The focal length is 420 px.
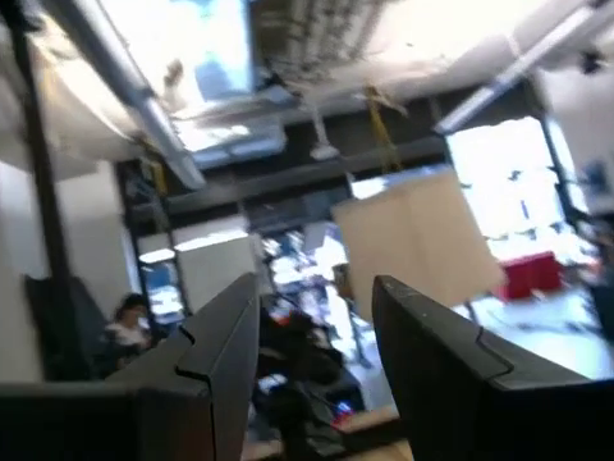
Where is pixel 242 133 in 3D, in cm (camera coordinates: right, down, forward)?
(-65.9, -97.9, 418.5)

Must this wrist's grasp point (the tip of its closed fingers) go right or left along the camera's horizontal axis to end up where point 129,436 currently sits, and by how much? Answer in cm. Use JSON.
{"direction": "left", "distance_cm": 2.1}

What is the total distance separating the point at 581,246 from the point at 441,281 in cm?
449.8

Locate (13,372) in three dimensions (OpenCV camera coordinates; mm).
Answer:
(-2608, 1256, 3538)

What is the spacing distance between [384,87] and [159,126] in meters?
2.656

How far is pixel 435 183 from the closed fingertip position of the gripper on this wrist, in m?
0.618

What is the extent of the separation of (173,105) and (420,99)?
3.071 metres

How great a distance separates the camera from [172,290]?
3.774 meters

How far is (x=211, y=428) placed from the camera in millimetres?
62

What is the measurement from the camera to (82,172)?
4.696 metres

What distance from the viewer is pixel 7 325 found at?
11.771 feet

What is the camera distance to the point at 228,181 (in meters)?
4.841

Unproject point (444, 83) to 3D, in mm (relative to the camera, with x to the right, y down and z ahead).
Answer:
(1568, -1679, 4821)

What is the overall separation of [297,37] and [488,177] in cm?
291.2

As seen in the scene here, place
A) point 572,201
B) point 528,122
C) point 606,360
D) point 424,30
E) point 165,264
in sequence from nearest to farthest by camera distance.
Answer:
1. point 606,360
2. point 424,30
3. point 165,264
4. point 572,201
5. point 528,122

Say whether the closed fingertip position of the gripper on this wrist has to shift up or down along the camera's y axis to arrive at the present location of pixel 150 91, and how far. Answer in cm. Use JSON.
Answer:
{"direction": "up", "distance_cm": 84.3}

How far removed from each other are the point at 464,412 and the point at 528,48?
195.75 inches

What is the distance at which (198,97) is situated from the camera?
128.90 inches

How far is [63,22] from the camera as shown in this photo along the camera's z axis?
5.149 ft

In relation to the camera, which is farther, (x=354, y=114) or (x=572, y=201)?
(x=354, y=114)

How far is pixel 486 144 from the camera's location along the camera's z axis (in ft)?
16.223

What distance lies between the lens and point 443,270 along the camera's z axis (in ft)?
2.108

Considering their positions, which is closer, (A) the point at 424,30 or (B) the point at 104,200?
(A) the point at 424,30

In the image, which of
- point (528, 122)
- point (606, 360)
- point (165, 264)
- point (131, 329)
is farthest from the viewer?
point (528, 122)

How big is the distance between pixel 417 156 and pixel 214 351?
5196 mm

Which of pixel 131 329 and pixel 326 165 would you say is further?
pixel 326 165

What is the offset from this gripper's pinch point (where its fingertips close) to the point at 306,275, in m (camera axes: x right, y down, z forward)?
(-0.020, 0.502, 4.696)
